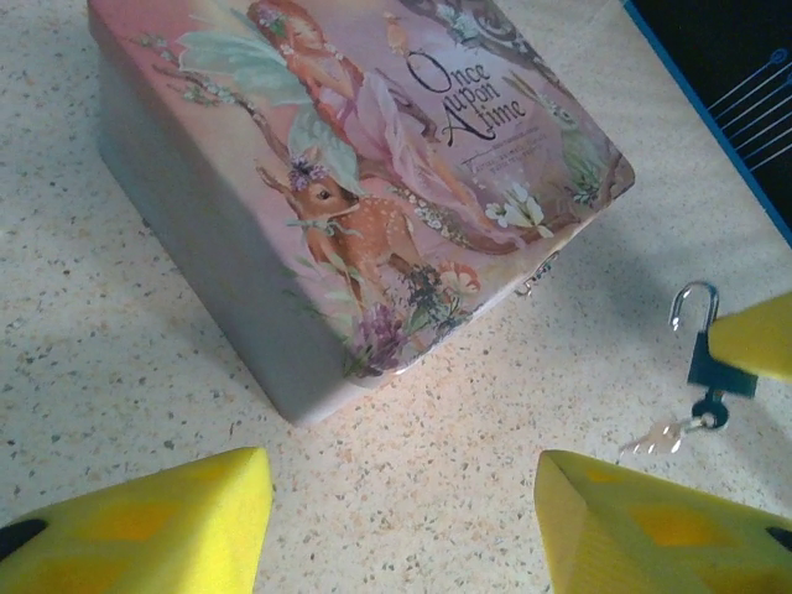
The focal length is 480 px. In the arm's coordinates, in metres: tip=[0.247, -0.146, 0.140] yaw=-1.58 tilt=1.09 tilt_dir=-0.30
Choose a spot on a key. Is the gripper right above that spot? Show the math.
Key: at (712, 410)
Going straight down, the gripper lands at: (251, 529)
Offset right in the picture ~ 0.172 m
Offset up in the picture ~ 0.048 m
Picture right, in the arm's axes = (cos(yaw), sin(yaw)) = (cos(-1.58), sin(-1.58)) = (-0.009, -1.000)
Picture up, in the arm's axes = (-sin(yaw), cos(yaw)) = (1.000, -0.009)
Move = offset right * picture right + offset up * picture up = 0.172 * (-0.009, -1.000) + 0.048 * (1.000, -0.009) = (0.046, -0.172) m
Goal = tip + move = (0.247, -0.146) + (0.046, -0.172) = (0.293, -0.318) m
Length of the move = sqrt(0.046**2 + (-0.172)**2) = 0.178 m
Lined up (within 0.02 m)? 0.178 >= 0.02, so no
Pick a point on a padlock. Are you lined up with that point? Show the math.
Padlock: at (720, 369)
Going straight down, the gripper lands at: (251, 529)
Offset right in the picture ~ 0.163 m
Offset up in the picture ~ 0.061 m
Picture right, in the arm's axes = (cos(yaw), sin(yaw)) = (cos(-1.58), sin(-1.58)) = (-0.009, -1.000)
Picture up, in the arm's axes = (-sin(yaw), cos(yaw)) = (1.000, -0.009)
Move = offset right * picture right + offset up * picture up = 0.163 * (-0.009, -1.000) + 0.061 * (1.000, -0.009) = (0.060, -0.164) m
Goal = tip + move = (0.247, -0.146) + (0.060, -0.164) = (0.307, -0.310) m
Length of the move = sqrt(0.060**2 + (-0.164)**2) = 0.175 m
Lined up (within 0.02 m)? 0.175 >= 0.02, so no
